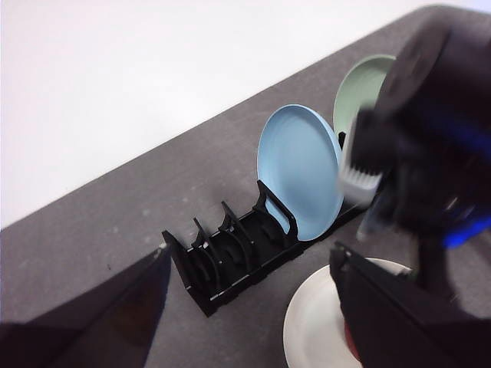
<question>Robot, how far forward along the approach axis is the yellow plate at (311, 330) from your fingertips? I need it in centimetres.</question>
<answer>24.0 centimetres</answer>
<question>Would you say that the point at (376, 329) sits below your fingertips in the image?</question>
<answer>yes</answer>
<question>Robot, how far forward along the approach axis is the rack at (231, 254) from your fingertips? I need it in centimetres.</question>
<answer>36.7 centimetres</answer>
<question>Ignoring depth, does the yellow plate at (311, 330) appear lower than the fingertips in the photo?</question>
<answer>yes</answer>
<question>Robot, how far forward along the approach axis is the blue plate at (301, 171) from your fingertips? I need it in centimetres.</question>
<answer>40.0 centimetres</answer>
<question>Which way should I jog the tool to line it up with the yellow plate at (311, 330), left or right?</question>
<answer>right</answer>
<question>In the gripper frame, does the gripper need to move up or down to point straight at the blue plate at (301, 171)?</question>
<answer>down</answer>
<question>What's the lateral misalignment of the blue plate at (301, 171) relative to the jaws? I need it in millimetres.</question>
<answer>right 78 millimetres</answer>
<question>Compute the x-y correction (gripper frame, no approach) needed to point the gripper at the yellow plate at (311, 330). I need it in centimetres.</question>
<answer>right 7.7 centimetres, then down 26.2 centimetres</answer>
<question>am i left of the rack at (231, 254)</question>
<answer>no</answer>
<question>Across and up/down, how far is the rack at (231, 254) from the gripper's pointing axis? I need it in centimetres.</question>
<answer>left 3.2 centimetres, then down 22.7 centimetres</answer>
